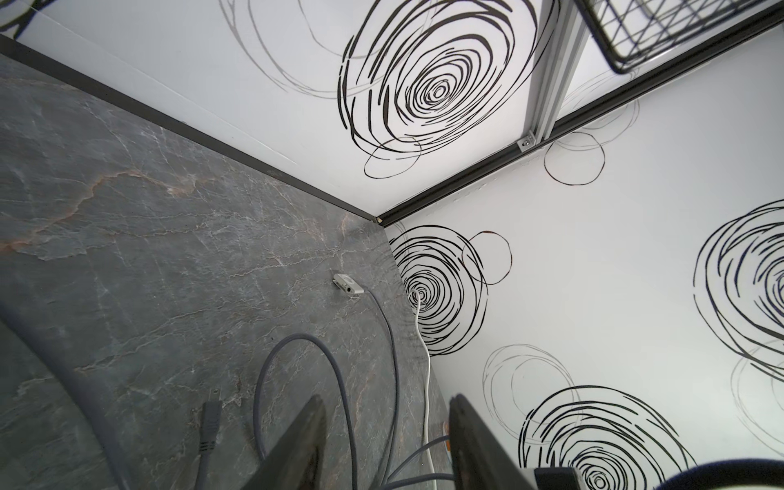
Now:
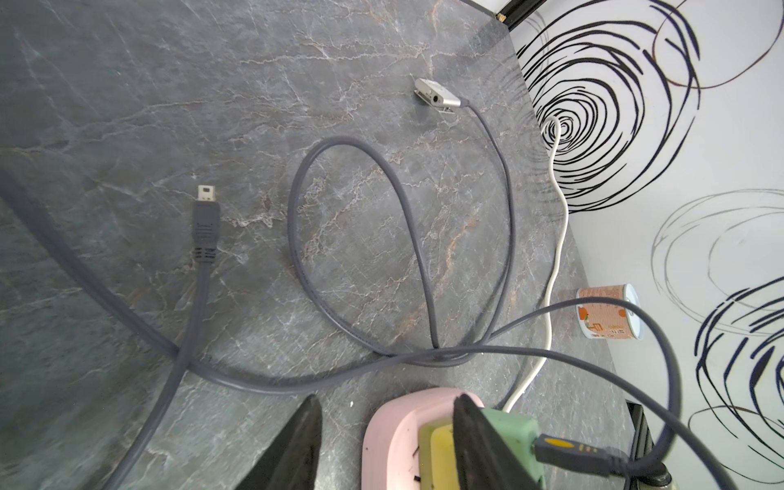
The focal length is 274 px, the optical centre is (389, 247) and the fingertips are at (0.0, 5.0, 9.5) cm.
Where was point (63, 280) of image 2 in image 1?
[89, 484]
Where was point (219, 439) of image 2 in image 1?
out of view
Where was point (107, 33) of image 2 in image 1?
[151, 269]
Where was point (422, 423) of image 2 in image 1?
out of view
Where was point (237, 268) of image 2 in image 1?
[214, 449]
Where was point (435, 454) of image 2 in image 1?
out of view
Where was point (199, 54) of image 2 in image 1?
[205, 274]
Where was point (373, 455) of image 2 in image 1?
out of view
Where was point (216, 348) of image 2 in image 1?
out of view
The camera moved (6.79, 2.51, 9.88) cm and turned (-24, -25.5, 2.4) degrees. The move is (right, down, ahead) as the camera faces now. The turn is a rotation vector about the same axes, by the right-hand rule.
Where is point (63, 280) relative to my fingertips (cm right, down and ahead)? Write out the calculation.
Match in image 1: (89, 484)
Lens distortion: small
Corrected for the turn = (89, 484) rotated by (24, 25.5, -2.4) degrees = (310, 303)
Shift in x = 310 − 63 = 247 px
Pixels from centre = 310 − 389 = -79 px
Depth = (focal length × move right − pixels from centre × move ahead) / shift = (274 × 6.79 − (-79) × 9.88) / 247 = (1860.46 − (-780.52)) / 247 = 2640.98 / 247 = 10.7 cm
Right of the camera = (x − centre x) × depth / focal length = (63 − 389) × 10.7 / 274 = -12.7 cm
Down from the camera = (y − centre y) × depth / focal length = (280 − 247) × 10.7 / 274 = 1.3 cm
From the fingertips = (right, down, depth) − fingertips = (-12.7, 1.3, 10.7) − (0.0, 5.0, 9.5) = (-12.7, -3.7, 1.2) cm
Would closing now pinch that exact spot? no
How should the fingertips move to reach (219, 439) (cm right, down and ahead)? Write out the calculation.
Match in image 1: out of view, so can't triangulate
Depth by eye ≈ 13.0 cm
Right of the camera ≈ -8.1 cm
Down from the camera ≈ 8.5 cm
From the fingertips = (right, down, depth) − fingertips = (-8.1, 8.5, 13.0) − (0.0, 5.0, 9.5) = (-8.1, 3.5, 3.5) cm
Would closing now pinch that exact spot? no
